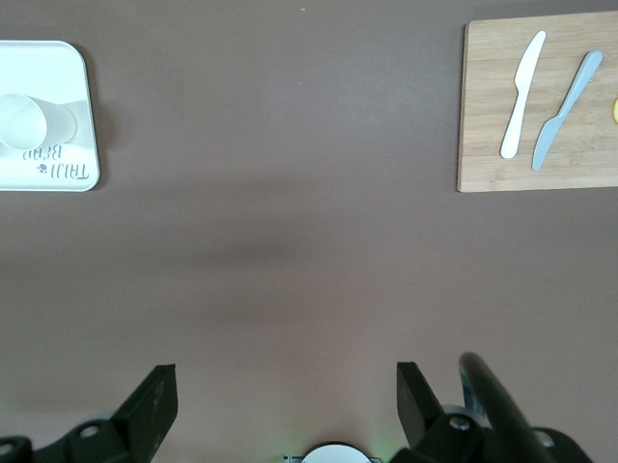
How far does the cutting board at (492, 116) sit from the point at (98, 88)? In mm, please. A rough figure will do. Estimated: 594 millimetres.
Please determine whether the cutting board at (492, 116) is closer to the camera than the point at (226, 266). yes
What distance separates the point at (314, 95) from the camera? In mm, please. A rough figure will do. Depth: 557 millimetres.
i need the depth for the point at (465, 319)
In mm, please. A rough figure will do. The depth is 640 millimetres.
Is the point at (520, 228) less than 300 millimetres away from where the picture was taken? no
